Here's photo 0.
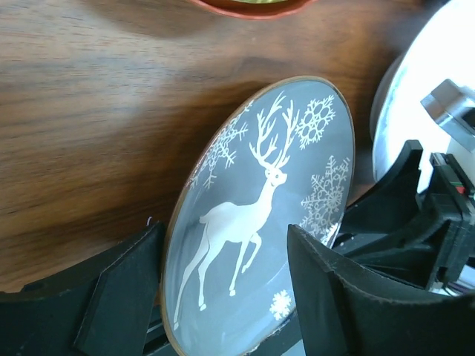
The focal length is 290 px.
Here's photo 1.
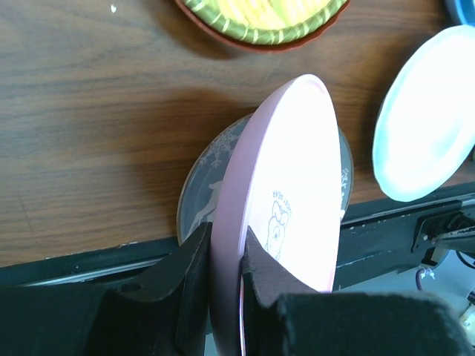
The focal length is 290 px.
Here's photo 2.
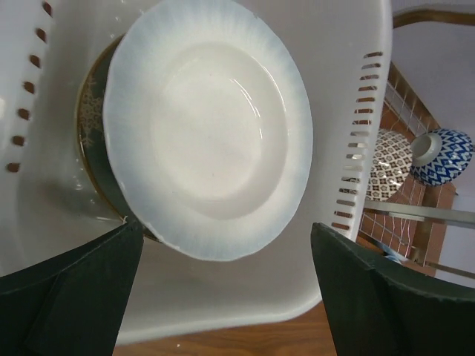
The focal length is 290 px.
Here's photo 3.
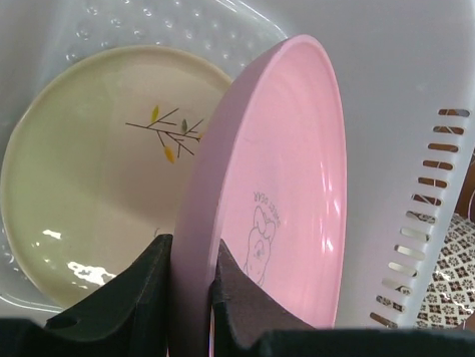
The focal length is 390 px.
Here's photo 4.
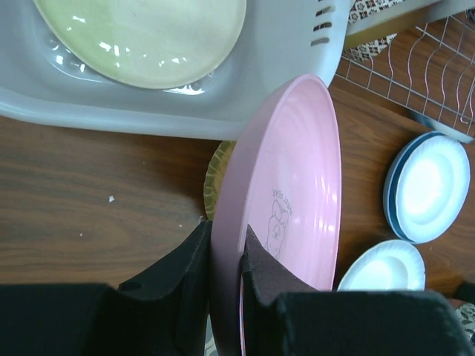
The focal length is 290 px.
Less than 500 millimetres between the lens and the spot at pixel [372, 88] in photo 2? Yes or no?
yes
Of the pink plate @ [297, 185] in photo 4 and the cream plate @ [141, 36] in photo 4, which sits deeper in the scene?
Probably the cream plate.
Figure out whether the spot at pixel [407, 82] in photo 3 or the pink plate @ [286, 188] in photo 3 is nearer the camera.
The pink plate @ [286, 188] in photo 3 is closer to the camera.
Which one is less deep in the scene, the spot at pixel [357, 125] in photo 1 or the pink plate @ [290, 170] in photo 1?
The pink plate @ [290, 170] in photo 1 is closer to the camera.
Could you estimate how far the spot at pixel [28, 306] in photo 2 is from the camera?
It's 67 millimetres away.
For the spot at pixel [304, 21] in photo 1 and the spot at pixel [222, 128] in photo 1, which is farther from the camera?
The spot at pixel [222, 128] in photo 1, it's more distant.
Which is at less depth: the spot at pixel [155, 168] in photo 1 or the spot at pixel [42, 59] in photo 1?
The spot at pixel [42, 59] in photo 1.
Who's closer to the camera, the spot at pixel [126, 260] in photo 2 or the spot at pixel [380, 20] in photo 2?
I'd say the spot at pixel [126, 260] in photo 2.
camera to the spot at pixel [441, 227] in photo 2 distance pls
I'd estimate 839 millimetres.
